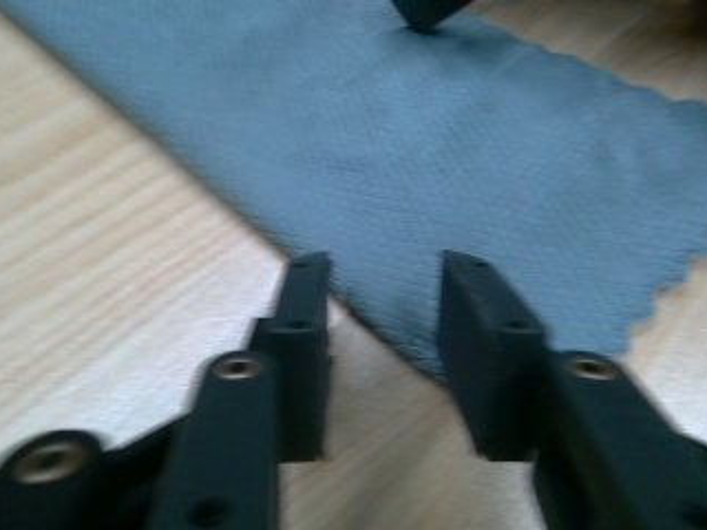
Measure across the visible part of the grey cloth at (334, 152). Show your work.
True size ~ 21.3 cm
Opposite edges: (48, 48), (681, 278)
Apparent size = sqrt((681 - 48)**2 + (278 - 48)**2) = 673 px
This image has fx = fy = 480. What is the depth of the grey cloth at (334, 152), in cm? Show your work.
Depth = focal length * true size / apparent size = 480 * 21.3 / 673 = 15.2 cm
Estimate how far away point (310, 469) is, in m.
0.098
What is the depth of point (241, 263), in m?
0.124
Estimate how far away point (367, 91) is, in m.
0.156
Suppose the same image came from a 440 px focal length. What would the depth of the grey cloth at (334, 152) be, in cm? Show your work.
Depth = focal length * true size / apparent size = 440 * 21.3 / 673 = 13.9 cm
